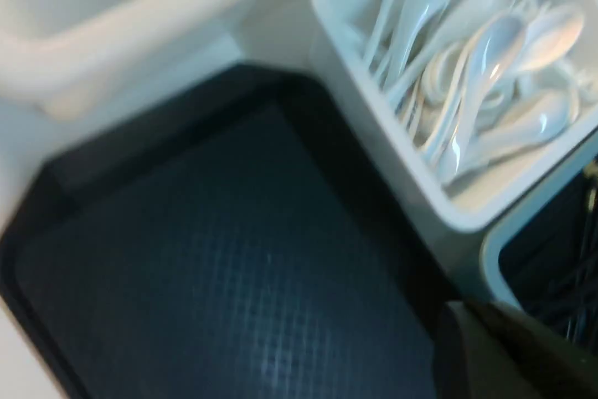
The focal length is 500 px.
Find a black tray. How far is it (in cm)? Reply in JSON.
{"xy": [205, 259], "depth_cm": 39.6}
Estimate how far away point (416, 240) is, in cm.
45.2
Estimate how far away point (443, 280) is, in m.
0.46
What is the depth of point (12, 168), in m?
0.37
